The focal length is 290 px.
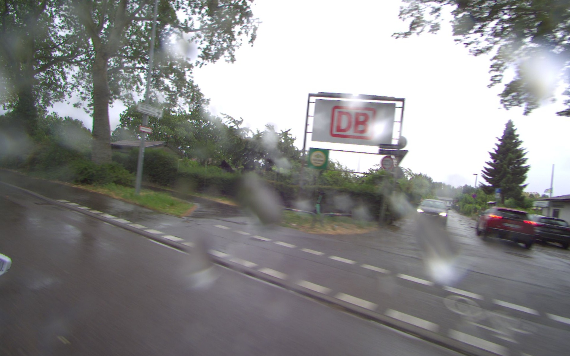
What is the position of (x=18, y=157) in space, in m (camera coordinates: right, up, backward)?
(-15.89, 1.60, -17.39)

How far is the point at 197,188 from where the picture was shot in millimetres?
18314

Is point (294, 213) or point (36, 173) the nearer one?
point (294, 213)

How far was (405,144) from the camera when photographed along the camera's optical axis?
1373cm

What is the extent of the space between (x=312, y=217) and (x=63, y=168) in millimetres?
13465

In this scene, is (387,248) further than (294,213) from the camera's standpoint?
No

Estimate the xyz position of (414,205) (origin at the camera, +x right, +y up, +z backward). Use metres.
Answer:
(11.21, -1.68, -25.69)

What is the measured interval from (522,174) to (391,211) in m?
25.8

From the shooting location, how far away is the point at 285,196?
50.3ft

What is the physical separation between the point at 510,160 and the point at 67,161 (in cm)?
3749

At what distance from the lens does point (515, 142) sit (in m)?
30.6

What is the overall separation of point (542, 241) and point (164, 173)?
23.4m

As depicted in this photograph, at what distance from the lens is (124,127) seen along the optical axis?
62419 millimetres

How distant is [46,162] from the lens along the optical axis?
15.1 m

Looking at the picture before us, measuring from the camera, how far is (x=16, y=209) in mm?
6656

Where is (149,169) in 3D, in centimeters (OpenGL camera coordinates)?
(-944, 108, -2024)

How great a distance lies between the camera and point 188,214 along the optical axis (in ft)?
29.4

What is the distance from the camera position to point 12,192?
9.33 m

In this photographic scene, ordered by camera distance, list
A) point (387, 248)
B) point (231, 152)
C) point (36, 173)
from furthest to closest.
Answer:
point (231, 152) → point (36, 173) → point (387, 248)

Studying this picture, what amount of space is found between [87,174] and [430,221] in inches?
768

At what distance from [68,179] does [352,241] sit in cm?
1437

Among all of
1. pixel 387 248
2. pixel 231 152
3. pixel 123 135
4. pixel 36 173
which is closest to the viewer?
pixel 387 248

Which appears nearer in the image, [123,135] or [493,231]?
[493,231]
